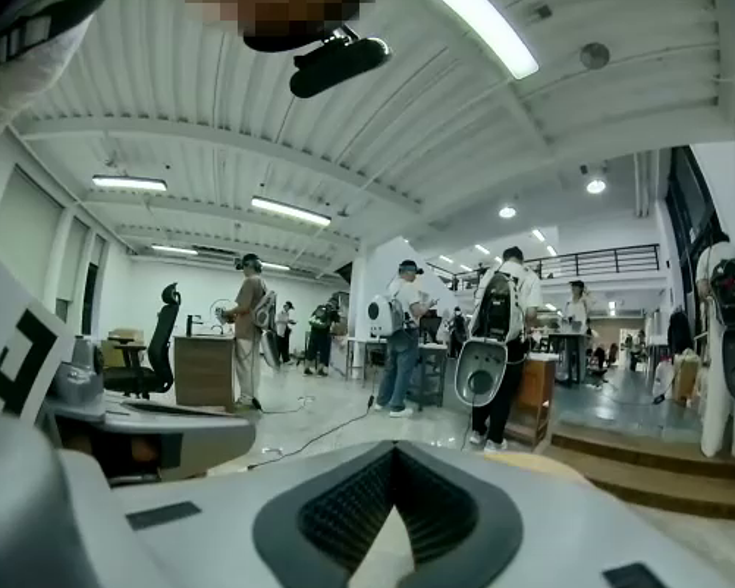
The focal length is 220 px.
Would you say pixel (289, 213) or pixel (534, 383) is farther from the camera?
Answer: pixel (289, 213)
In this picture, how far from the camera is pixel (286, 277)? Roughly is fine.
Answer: 544 cm
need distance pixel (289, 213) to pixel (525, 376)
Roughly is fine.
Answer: 353 cm
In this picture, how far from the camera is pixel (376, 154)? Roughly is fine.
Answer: 246 cm
